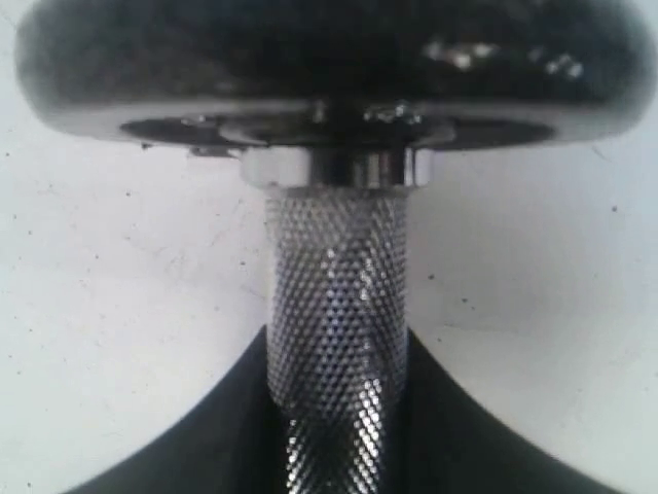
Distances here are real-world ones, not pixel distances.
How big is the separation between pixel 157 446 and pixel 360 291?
3.6 centimetres

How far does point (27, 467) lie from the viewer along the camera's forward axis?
16.0 centimetres

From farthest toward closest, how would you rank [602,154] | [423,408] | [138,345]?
1. [138,345]
2. [602,154]
3. [423,408]

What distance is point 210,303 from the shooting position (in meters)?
0.15

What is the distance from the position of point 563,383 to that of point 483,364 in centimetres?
2.1

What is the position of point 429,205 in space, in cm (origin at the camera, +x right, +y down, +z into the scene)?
(2.8, -0.5, 13.7)

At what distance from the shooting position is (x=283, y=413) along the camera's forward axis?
0.09 meters

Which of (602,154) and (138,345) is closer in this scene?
(602,154)

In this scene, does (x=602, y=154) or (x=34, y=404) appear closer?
(x=602, y=154)

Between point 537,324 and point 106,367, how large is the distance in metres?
0.12

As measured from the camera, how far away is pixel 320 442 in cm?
8.3

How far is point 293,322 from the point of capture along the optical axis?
3.29 inches

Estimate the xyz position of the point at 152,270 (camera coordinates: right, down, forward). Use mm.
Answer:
(-51, 13, 148)

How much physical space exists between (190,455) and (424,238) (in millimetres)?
89

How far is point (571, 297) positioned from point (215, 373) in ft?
0.33

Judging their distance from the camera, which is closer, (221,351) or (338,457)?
(338,457)

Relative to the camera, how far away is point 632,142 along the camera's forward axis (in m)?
0.13

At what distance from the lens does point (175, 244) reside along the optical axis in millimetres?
146

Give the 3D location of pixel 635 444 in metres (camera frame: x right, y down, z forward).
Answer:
(0.083, 0.059, 0.138)

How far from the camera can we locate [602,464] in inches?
5.47

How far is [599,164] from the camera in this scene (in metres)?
0.13

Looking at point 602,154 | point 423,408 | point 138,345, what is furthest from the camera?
point 138,345

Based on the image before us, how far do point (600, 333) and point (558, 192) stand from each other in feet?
0.13
